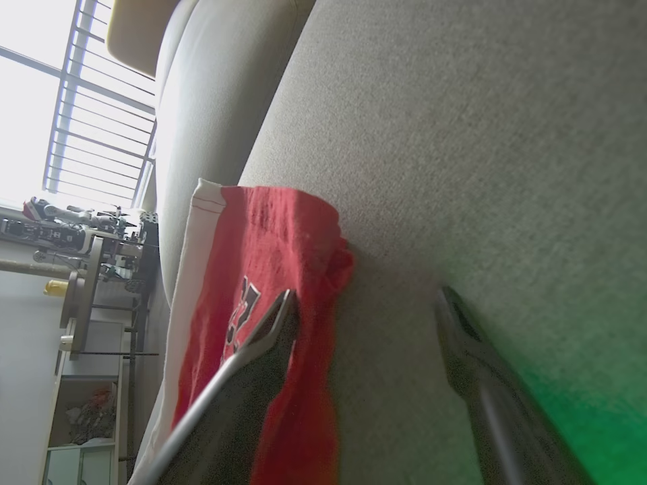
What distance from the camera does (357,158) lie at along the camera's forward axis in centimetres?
14.4

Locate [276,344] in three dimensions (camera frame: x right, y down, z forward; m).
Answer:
(-0.012, 0.026, 0.086)

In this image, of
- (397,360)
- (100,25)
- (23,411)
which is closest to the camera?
(397,360)

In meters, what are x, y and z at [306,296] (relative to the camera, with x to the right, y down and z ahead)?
(-0.005, 0.017, 0.106)

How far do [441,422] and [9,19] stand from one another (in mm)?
3700

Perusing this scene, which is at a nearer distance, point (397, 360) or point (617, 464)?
point (617, 464)

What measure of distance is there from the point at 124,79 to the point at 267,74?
3178mm

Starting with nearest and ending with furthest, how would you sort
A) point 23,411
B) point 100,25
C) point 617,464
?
point 617,464, point 23,411, point 100,25

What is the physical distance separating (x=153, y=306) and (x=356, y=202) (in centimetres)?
280.6

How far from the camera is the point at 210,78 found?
0.601m

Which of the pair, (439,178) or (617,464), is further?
(439,178)

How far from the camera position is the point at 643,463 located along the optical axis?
5.5 centimetres

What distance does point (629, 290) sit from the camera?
61mm

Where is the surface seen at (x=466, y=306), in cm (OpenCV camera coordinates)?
(3.9, 1.8, 8.8)

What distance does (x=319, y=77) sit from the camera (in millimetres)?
192

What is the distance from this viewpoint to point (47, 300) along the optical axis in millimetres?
2863

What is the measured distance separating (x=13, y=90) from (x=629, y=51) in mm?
3805

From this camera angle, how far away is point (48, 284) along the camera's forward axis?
2.697 meters

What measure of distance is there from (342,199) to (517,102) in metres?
0.078

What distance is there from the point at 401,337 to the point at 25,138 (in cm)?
386.9

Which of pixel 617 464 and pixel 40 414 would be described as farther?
pixel 40 414

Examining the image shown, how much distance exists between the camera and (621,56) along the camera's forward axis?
0.069 meters

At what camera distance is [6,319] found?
2.602 meters
